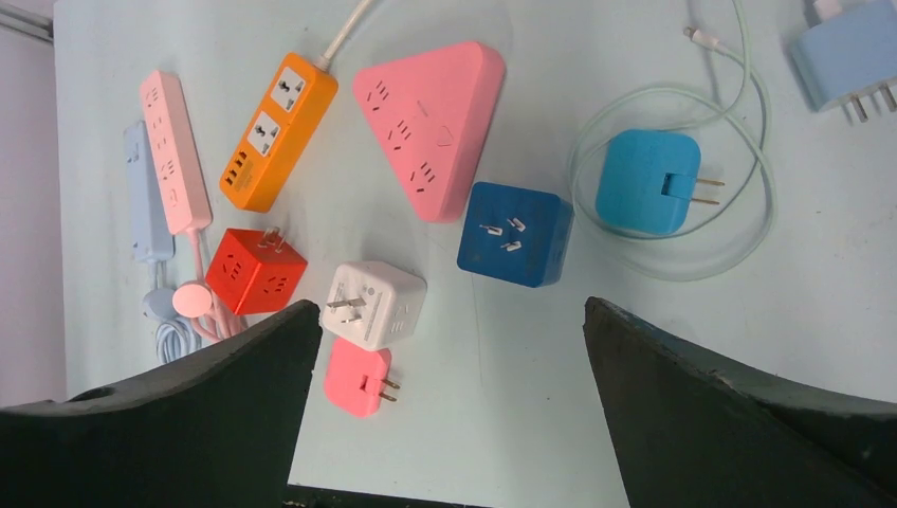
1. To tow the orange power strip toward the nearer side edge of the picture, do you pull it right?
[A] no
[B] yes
[A] no
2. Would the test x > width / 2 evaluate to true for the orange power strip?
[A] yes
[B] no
[B] no
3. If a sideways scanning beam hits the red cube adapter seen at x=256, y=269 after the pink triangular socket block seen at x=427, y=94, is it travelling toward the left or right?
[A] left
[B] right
[A] left
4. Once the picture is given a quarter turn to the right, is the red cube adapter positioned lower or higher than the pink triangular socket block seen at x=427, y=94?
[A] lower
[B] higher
[B] higher
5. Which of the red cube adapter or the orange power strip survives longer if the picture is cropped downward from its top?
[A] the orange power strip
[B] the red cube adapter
[B] the red cube adapter
